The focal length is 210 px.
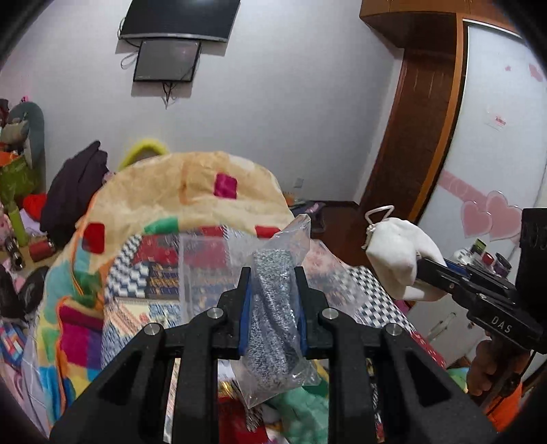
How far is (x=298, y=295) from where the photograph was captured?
0.092 meters

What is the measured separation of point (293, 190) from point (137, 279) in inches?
68.38

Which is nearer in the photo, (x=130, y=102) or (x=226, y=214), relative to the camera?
(x=226, y=214)

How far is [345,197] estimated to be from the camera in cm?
230.0

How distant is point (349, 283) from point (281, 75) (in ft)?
4.989

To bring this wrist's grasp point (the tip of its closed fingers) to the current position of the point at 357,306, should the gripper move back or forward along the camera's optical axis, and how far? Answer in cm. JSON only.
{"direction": "forward", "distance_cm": 13.7}

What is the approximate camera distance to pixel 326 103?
61.23 inches

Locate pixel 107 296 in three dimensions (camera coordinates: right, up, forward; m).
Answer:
(-0.260, -0.119, 0.236)

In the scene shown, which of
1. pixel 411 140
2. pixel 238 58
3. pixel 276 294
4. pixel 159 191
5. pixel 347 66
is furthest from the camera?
pixel 411 140

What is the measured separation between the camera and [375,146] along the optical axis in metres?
2.011

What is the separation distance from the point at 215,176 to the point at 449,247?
1249mm

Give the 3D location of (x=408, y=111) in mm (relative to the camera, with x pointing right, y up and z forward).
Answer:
(1346, 1089, 1578)

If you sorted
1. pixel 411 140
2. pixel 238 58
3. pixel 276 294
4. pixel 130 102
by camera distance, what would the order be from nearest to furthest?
pixel 276 294
pixel 130 102
pixel 238 58
pixel 411 140

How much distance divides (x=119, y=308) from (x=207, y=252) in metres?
0.168

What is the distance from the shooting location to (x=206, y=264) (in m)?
0.334

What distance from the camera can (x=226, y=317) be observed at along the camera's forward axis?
0.250 ft

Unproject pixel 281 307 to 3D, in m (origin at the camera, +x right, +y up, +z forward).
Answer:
(0.004, -0.041, 0.093)

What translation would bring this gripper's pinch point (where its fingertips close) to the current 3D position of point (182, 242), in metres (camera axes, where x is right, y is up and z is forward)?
(-0.129, 0.003, 0.146)

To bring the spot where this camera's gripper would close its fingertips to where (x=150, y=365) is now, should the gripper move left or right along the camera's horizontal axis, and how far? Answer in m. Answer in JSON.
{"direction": "left", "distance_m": 0.039}

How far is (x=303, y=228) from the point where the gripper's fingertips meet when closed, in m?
0.043

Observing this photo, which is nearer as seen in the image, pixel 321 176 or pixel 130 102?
pixel 130 102

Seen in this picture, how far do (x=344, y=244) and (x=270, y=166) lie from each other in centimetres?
89.0

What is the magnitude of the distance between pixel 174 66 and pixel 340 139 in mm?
1543

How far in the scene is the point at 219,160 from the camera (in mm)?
727

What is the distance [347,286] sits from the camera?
12.32 inches

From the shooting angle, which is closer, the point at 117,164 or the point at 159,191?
the point at 159,191

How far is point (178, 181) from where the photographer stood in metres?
0.617
